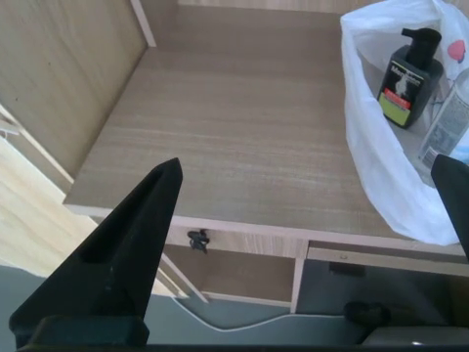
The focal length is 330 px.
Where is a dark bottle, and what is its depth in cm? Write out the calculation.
Pixel: (413, 74)
Edges: (393, 121), (431, 29)
Span in the image = √((431 − 393)² + (121 − 29)²) = 100 px
Real span ≈ 13.3 cm
Depth = focal length × real span ÷ span in the image = 330 × 13.3 ÷ 100 = 43.9 cm
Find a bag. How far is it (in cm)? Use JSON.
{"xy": [383, 145], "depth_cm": 34.2}
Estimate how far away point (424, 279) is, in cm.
108.8
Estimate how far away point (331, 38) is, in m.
0.610
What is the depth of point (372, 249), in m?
0.476
